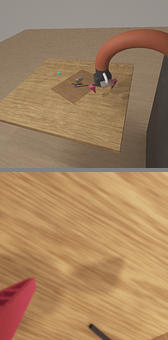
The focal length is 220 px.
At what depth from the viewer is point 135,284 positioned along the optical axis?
0.21 meters

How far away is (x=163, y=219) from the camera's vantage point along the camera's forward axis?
0.17 m

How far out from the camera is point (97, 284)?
221mm

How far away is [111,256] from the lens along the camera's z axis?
0.662ft

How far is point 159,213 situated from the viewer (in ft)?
0.57

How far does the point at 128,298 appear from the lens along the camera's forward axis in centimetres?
22.3

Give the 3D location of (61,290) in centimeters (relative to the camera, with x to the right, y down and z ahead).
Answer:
(-2.2, 3.5, 23.3)

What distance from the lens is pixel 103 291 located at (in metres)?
0.22

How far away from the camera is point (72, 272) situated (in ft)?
0.72

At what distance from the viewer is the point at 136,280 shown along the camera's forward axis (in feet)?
0.69
